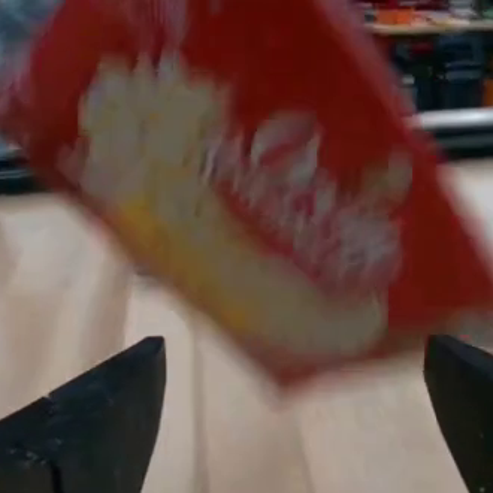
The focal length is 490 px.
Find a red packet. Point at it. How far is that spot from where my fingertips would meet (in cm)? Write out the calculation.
Where the fingertips would meet: at (296, 354), depth ≈ 10.9 cm
Red packet: at (203, 112), depth ≈ 12.5 cm
Forward = object depth - fingertip depth = 12.5 - 10.9 = 1.6 cm
Right of the fingertips ≈ -2.2 cm
Down from the fingertips ≈ -6.0 cm
Distance = sqrt(forward^2 + right^2 + down^2) = sqrt(1.6^2 + (-2.2)^2 + (-6.0)^2) = 6.6 cm
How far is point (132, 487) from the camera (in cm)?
8.6
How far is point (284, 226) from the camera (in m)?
0.141
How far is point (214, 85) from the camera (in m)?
0.121
